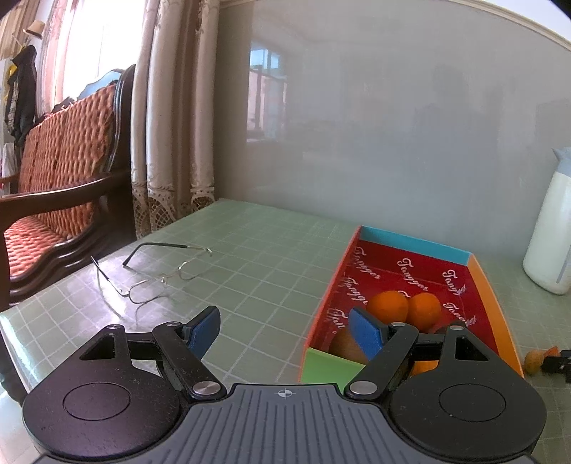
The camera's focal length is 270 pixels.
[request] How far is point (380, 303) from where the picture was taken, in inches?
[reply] Looking through the camera, point (380, 303) is about 9.3 inches away.
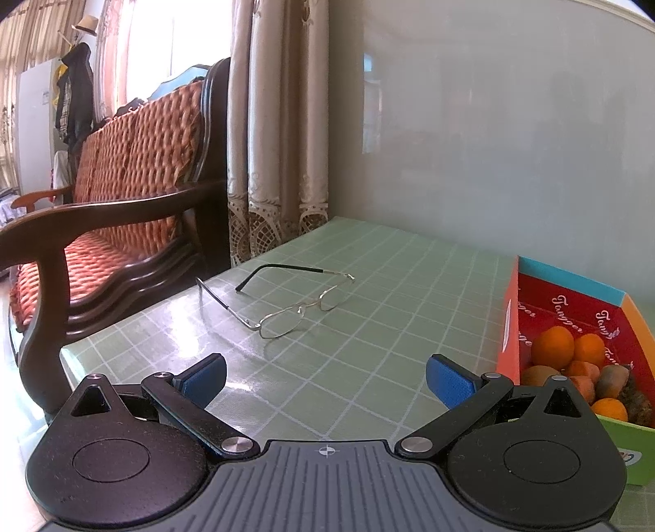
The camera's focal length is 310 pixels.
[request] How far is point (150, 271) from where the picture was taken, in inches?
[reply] Looking through the camera, point (150, 271) is about 24.0 inches away.
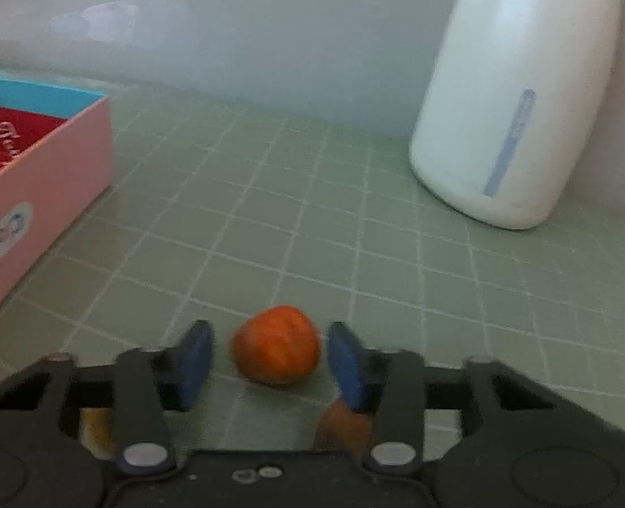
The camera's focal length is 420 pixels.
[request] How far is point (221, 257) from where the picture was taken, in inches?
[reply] Looking through the camera, point (221, 257) is about 8.4 inches away.
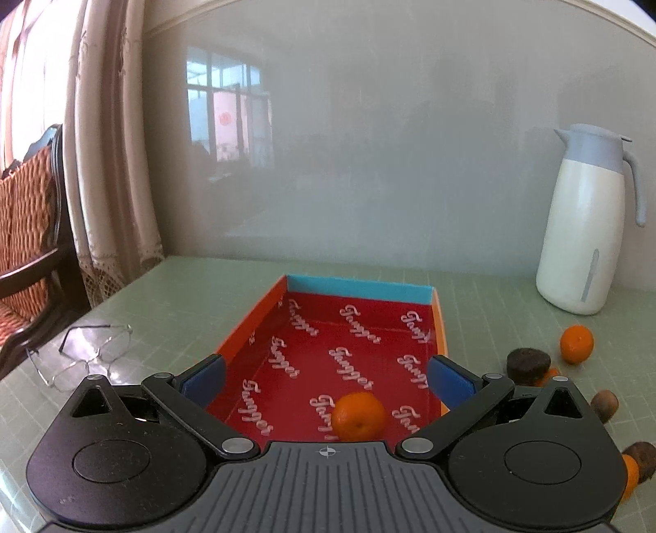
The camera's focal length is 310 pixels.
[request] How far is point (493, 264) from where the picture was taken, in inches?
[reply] Looking through the camera, point (493, 264) is about 18.6 inches away.
